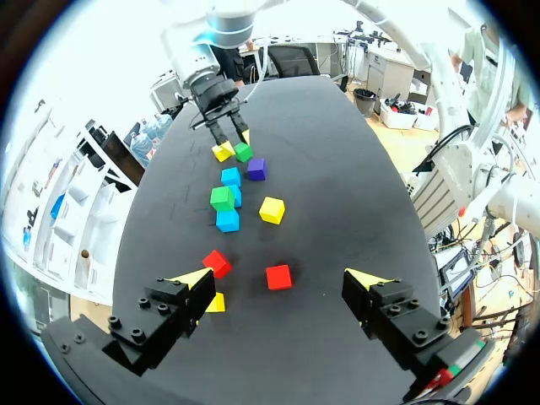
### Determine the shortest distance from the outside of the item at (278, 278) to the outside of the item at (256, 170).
174 millimetres

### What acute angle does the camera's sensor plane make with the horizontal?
33°

